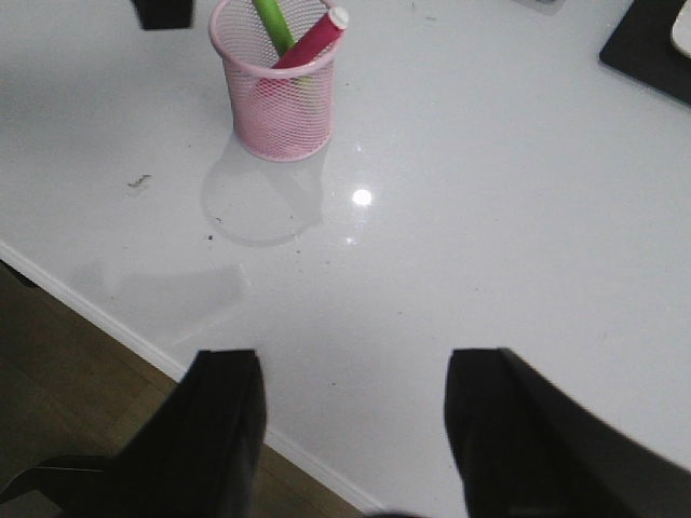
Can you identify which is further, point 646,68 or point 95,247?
point 646,68

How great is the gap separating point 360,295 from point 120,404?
2.832 ft

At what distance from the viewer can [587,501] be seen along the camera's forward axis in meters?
0.070

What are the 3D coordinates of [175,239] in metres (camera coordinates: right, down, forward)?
(-0.122, -0.005, 0.389)

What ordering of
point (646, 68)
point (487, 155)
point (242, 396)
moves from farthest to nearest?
1. point (646, 68)
2. point (487, 155)
3. point (242, 396)

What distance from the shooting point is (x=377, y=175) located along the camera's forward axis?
1.399 feet

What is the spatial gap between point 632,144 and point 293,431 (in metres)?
0.366

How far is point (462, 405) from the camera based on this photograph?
98mm

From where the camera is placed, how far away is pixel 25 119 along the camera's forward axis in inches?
16.94

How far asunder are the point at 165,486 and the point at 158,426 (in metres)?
0.014

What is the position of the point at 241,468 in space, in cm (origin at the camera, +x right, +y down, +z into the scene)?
(-1.7, 3.8, 9.0)

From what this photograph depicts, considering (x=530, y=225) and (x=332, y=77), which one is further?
(x=530, y=225)

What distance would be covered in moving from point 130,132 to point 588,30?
1.430 ft

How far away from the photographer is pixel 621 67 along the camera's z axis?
0.496 metres

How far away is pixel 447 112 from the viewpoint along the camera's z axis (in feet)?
1.514

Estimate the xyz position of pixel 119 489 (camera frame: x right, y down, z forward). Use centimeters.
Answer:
(-3.1, 3.4, 7.5)

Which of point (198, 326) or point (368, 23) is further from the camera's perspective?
point (368, 23)

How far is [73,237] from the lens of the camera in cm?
38.4

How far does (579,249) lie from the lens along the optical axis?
0.406 metres

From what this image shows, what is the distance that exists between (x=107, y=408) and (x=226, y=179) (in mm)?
826

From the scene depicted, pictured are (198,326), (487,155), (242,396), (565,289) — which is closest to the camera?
(242,396)

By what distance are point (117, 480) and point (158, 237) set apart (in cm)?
33.0

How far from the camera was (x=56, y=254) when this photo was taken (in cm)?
37.8
